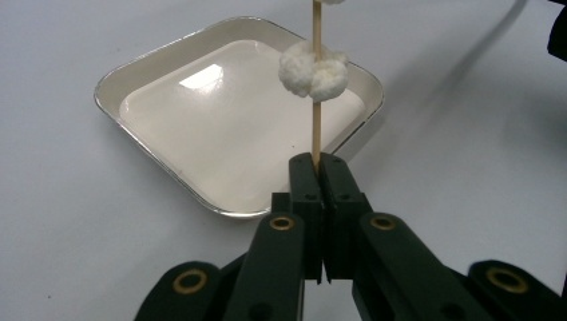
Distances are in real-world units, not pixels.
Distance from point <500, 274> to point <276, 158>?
13.3 cm or so.
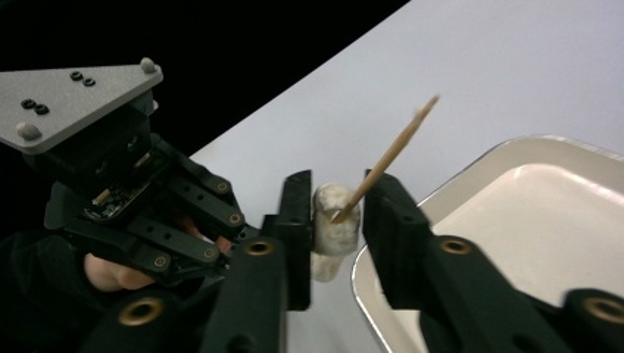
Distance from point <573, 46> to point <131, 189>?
34.2 cm or so.
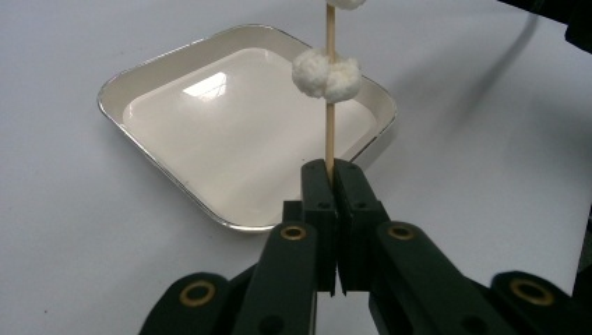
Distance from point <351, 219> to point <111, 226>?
13.1 cm or so.
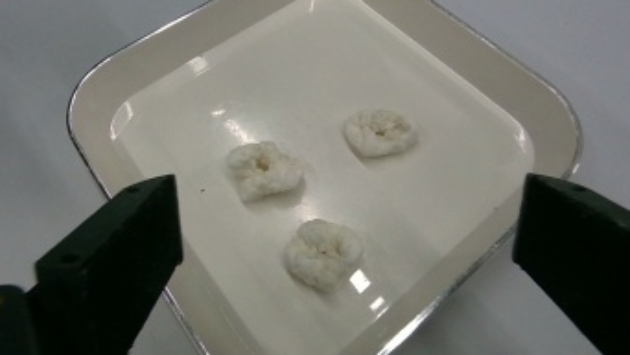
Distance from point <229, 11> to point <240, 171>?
8.3 cm or so.
